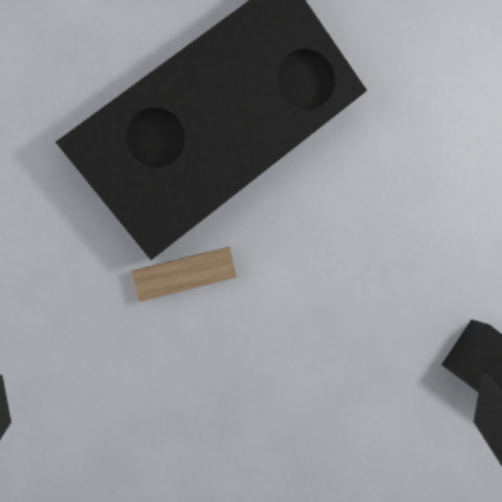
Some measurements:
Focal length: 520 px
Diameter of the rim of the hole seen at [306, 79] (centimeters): 3.8 centimetres
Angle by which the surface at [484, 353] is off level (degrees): 0 degrees
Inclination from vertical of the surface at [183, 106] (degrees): 90 degrees
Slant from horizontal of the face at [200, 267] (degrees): 0 degrees
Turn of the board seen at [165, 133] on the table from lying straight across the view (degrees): 38 degrees
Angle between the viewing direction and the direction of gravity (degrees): 13 degrees
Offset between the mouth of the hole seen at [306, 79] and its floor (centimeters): 0.9 centimetres
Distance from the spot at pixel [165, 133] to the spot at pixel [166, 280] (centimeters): 9.3 centimetres
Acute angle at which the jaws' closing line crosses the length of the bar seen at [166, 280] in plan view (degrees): 13 degrees
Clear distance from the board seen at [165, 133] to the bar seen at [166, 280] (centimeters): 0.4 centimetres
